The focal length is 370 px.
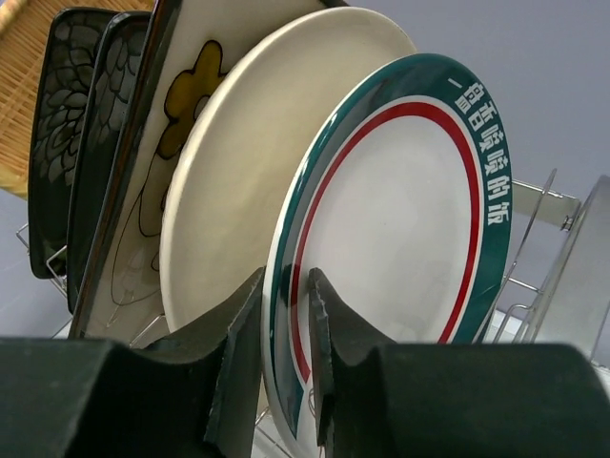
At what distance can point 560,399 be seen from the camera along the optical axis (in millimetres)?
30

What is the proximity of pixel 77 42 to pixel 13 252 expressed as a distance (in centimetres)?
62.2

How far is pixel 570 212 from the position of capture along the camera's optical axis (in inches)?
9.53

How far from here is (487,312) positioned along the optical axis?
249 millimetres

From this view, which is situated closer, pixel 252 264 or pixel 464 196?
pixel 252 264

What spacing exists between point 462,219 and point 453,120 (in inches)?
2.63

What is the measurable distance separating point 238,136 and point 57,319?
0.821 metres

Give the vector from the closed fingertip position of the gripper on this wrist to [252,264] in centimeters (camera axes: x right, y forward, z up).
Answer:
(-1.7, 1.6, 0.3)

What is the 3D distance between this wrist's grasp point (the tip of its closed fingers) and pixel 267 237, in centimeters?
2.6

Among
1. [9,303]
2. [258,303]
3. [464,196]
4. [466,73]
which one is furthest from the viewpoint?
[9,303]

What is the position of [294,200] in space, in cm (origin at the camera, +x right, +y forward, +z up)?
(-0.3, 12.0, 1.1)

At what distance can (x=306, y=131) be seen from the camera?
0.544ft

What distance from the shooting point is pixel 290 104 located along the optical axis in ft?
0.504

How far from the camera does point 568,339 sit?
0.471ft

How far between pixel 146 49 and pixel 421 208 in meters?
0.153

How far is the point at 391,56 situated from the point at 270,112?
8.6cm

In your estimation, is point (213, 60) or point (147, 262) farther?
point (147, 262)

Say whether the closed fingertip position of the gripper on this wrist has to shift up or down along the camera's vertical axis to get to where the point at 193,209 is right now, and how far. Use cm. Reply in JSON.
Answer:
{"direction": "up", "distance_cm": 2.5}

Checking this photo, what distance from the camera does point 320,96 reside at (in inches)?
6.54

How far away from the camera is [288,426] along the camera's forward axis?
0.429ft

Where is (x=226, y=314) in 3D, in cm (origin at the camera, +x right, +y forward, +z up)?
(-2.0, 9.4, -2.0)

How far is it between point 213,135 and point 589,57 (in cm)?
30.4

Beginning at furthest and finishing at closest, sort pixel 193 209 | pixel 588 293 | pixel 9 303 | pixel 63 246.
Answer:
pixel 9 303 → pixel 63 246 → pixel 588 293 → pixel 193 209

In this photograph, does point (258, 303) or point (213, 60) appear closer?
point (258, 303)

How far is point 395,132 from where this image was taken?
0.565ft

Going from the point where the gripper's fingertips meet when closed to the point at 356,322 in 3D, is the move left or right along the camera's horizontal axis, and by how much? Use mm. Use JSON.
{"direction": "right", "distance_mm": 19}

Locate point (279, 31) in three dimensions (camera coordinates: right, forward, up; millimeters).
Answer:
(-9, 135, 74)
